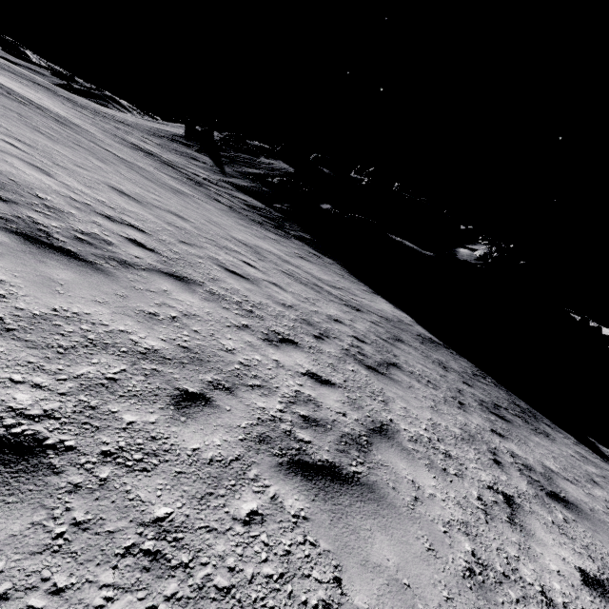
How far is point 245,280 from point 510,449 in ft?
24.3

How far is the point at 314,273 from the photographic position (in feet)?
52.6

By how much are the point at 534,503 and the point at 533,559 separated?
191cm

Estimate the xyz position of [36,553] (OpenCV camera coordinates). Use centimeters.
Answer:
(-116, 108, 132)

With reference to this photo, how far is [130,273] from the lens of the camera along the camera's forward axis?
14.4 ft

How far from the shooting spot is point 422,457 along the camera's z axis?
4.25 metres

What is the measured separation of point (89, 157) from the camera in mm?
10578

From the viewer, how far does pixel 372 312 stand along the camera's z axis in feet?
48.5

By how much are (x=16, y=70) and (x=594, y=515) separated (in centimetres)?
5446

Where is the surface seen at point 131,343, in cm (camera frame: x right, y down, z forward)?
(-169, 38, 298)

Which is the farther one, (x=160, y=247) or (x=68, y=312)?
(x=160, y=247)

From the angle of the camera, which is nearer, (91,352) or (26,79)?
(91,352)

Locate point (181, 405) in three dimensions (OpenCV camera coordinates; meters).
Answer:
(-1.05, 0.86, 2.59)

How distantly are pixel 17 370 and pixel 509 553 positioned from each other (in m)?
4.87

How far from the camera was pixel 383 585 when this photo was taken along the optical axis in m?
2.11

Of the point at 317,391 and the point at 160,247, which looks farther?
the point at 160,247

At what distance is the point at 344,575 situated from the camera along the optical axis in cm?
202

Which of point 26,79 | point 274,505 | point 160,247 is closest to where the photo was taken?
point 274,505

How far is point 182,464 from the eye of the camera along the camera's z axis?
2.10m

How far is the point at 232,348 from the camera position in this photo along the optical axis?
4.04 metres

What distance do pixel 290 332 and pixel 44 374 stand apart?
4.17m

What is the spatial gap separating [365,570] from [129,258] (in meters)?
4.96

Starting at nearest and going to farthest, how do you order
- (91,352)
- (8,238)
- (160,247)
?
(91,352)
(8,238)
(160,247)
